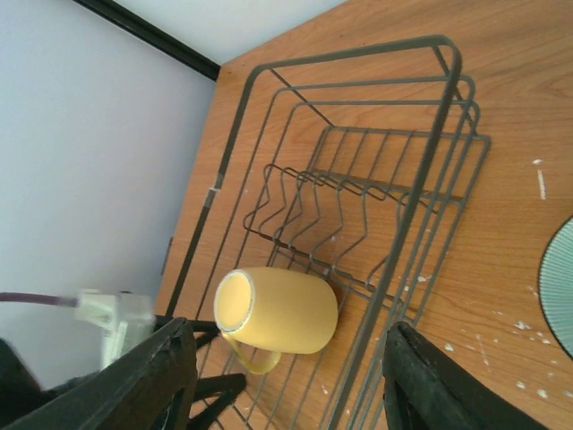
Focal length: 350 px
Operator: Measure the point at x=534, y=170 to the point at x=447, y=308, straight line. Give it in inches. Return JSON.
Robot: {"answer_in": 5.0}
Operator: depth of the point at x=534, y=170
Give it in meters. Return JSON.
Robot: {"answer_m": 0.267}
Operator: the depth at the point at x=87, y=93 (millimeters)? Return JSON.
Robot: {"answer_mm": 671}
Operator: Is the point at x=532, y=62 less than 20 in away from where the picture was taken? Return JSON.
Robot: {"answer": true}
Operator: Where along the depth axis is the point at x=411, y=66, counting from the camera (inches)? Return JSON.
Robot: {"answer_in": 15.0}
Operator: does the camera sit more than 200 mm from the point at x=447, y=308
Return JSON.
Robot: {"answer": true}
